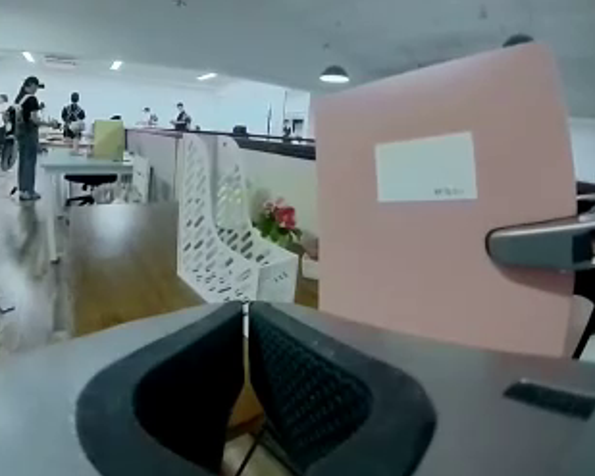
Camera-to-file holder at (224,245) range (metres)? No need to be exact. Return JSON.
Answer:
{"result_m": 0.5}
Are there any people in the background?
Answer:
Yes, a few people.
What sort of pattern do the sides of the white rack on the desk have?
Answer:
They are covered in rows of small slanted cut-out holes.
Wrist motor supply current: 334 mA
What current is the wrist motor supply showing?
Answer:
The wrist motor supply current is 334 mA.
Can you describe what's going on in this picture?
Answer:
A gripper's-eye view of an office shows a pink folder held upright on the right, a white file rack and flowers on a wooden desk, and people standing in the background.
